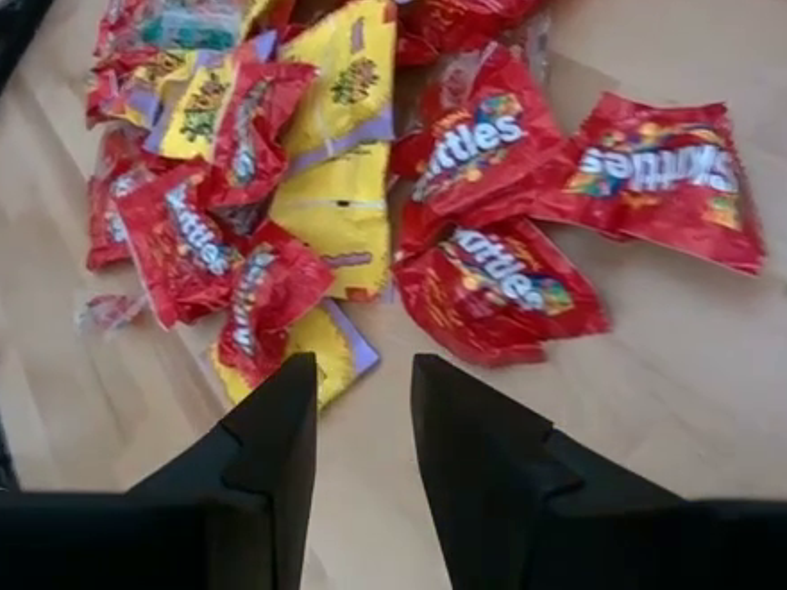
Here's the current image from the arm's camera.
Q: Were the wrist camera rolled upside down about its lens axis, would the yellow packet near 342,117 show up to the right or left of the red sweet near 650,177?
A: Right
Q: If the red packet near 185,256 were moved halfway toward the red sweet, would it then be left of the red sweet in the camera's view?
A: Yes
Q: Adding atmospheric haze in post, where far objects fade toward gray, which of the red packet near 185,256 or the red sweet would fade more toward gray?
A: The red packet
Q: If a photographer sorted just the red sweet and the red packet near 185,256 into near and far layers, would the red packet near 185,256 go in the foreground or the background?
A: The background
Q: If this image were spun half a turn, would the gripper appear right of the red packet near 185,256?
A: No
